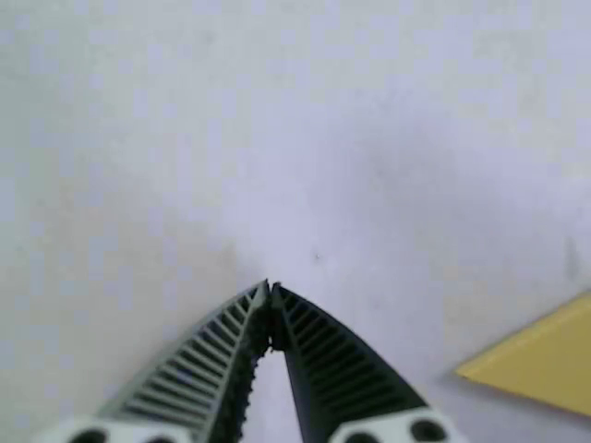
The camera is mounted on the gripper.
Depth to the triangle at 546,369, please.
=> Somewhere near 5.7in.
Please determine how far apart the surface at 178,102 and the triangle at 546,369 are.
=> That's roughly 6.4in.
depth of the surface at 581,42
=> Estimated at 6.1in.
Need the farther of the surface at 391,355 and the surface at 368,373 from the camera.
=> The surface at 391,355 is the farther one.
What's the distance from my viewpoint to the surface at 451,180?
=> Roughly 5.9in.
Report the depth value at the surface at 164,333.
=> 5.8in, roughly.
